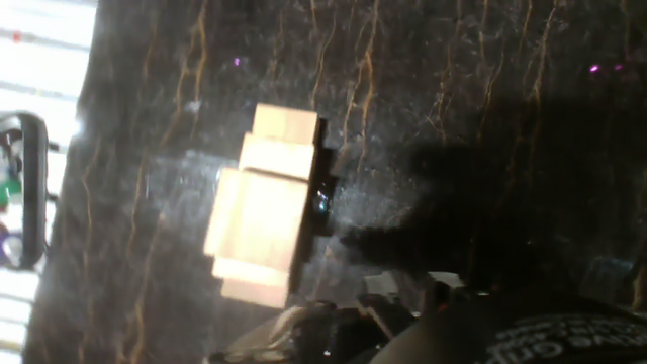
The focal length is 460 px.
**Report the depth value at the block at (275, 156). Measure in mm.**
Approx. 300 mm.

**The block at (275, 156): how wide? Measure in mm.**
Approx. 21 mm.

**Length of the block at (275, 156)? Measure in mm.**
Approx. 47 mm.

